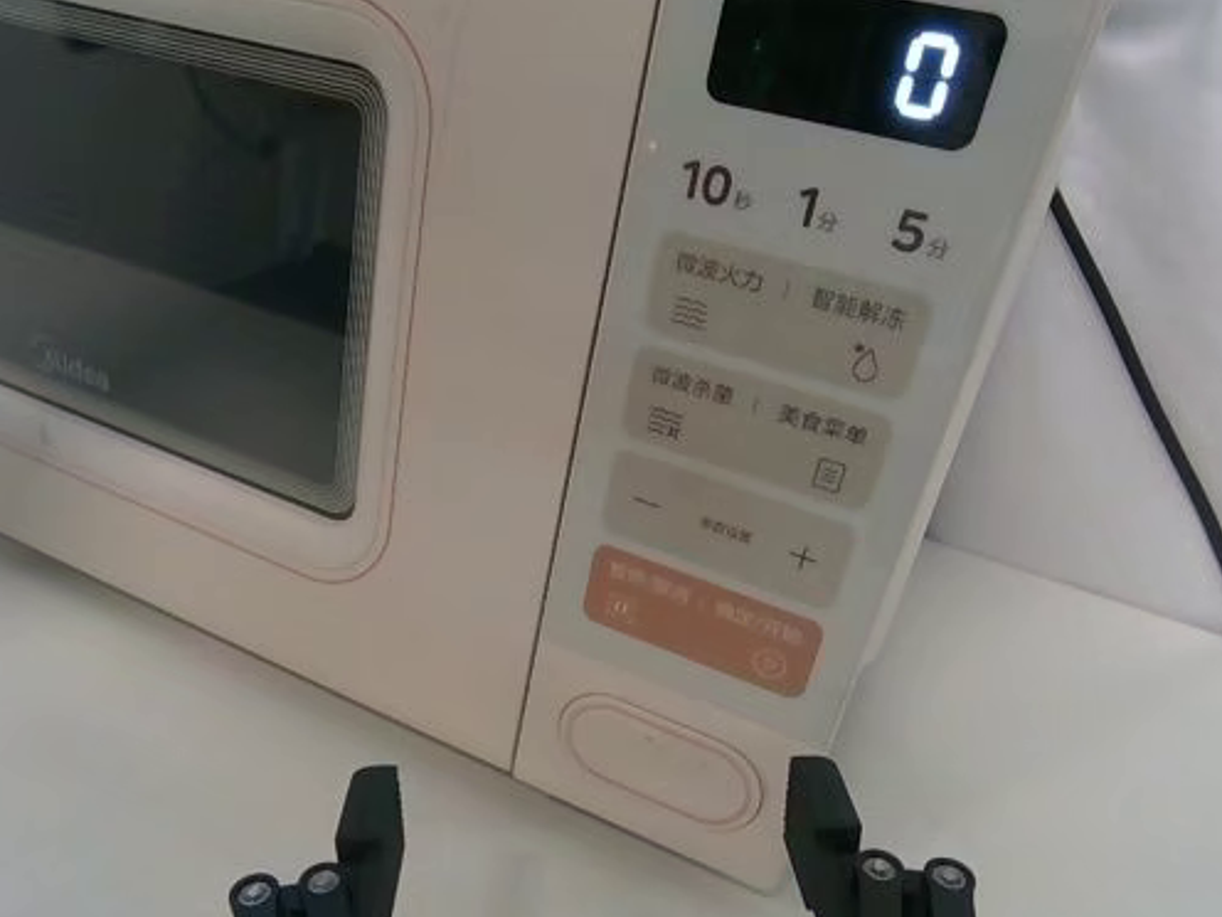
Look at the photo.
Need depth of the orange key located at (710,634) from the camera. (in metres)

0.240 metres

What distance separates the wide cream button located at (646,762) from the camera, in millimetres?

263 millimetres

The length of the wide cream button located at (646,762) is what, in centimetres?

5.7 centimetres

